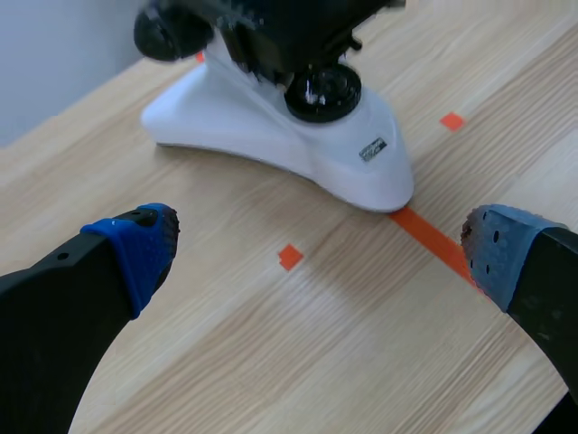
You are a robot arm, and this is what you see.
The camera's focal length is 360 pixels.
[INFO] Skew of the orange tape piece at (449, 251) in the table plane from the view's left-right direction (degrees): 50 deg
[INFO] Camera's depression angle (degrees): 58 deg
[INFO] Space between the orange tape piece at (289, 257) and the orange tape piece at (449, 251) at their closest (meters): 0.086 metres
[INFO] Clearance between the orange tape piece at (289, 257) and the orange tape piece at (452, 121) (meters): 0.196 metres
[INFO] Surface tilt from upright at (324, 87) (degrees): 76 deg
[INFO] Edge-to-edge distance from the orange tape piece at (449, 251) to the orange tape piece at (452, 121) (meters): 0.102 metres
